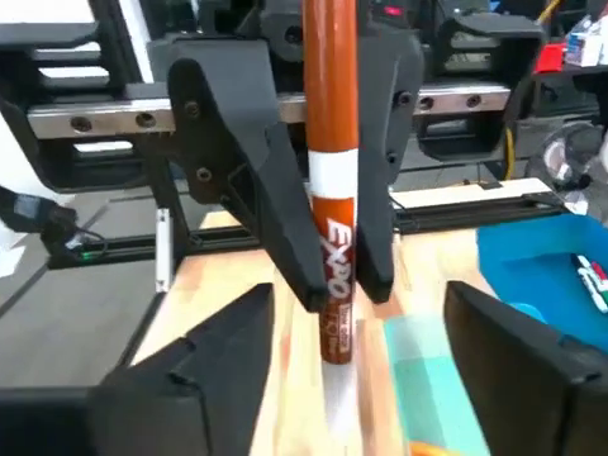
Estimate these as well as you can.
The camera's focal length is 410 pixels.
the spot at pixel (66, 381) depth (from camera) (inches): 66.3
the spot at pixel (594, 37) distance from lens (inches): 78.9
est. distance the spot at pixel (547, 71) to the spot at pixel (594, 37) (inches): 10.7
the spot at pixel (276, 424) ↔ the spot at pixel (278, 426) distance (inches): 0.1
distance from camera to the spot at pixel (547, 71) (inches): 81.2
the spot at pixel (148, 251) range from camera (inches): 32.7
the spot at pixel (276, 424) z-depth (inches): 18.4
